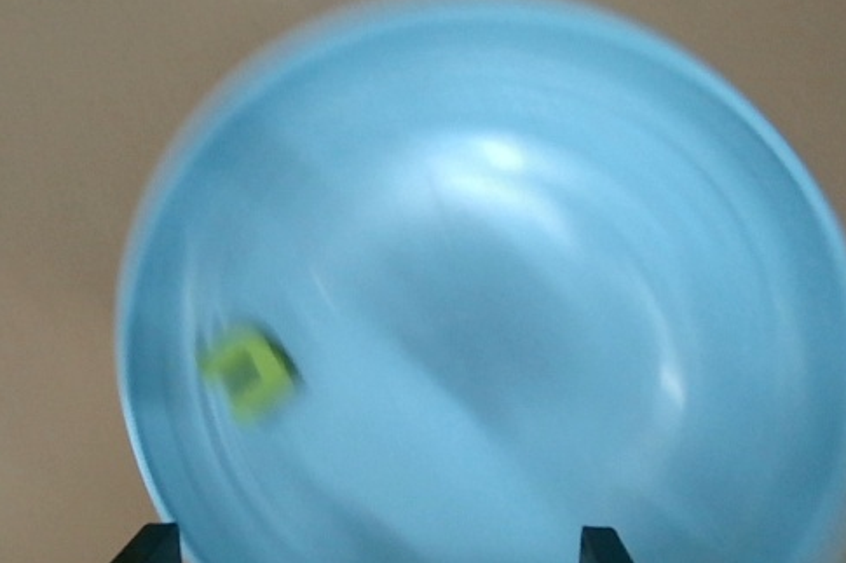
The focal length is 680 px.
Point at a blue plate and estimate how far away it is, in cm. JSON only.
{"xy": [539, 293], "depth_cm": 18.8}
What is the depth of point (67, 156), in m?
0.216
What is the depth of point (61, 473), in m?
0.239
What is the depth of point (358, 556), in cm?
21.3
